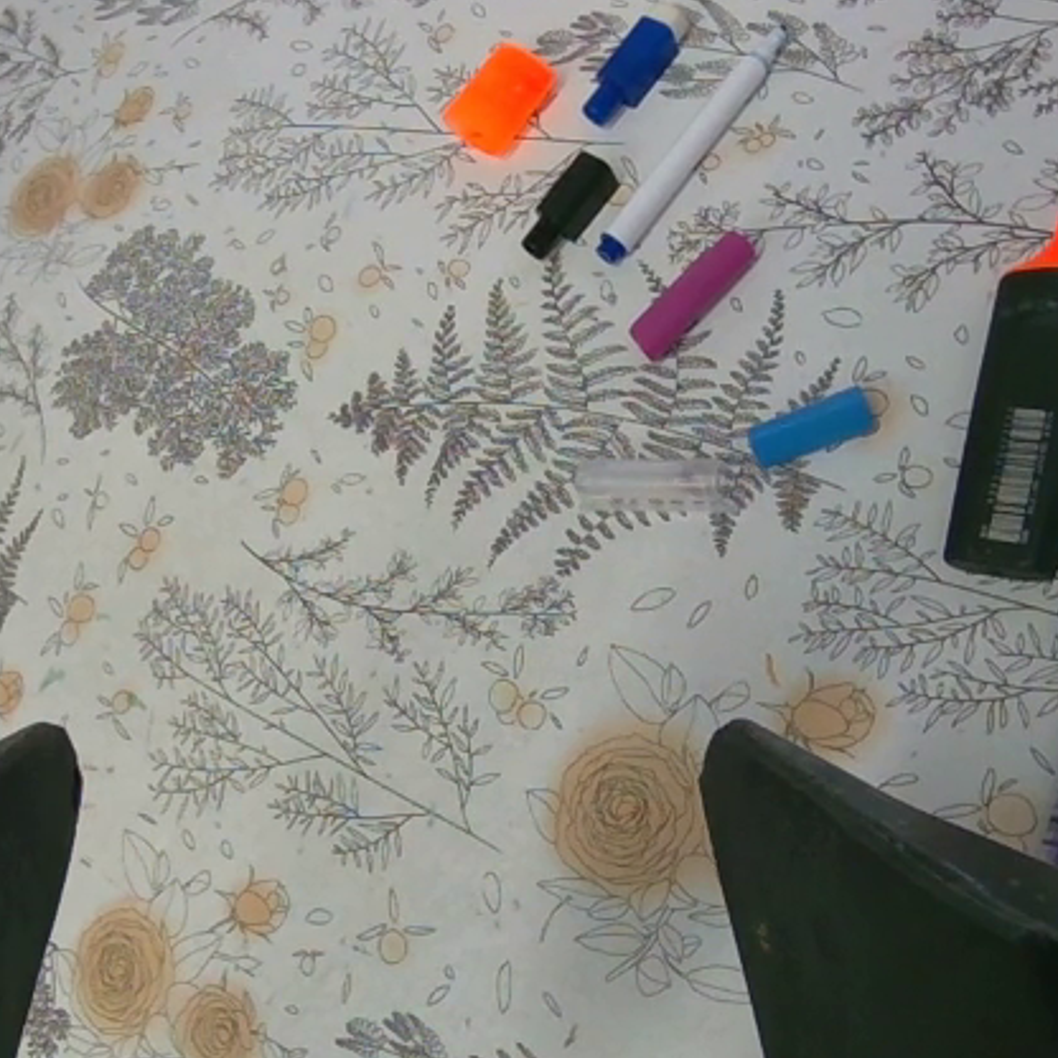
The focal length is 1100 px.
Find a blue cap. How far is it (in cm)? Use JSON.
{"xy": [830, 420], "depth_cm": 28.3}
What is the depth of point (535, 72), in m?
0.356
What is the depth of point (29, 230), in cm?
47.5
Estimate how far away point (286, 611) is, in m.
0.357
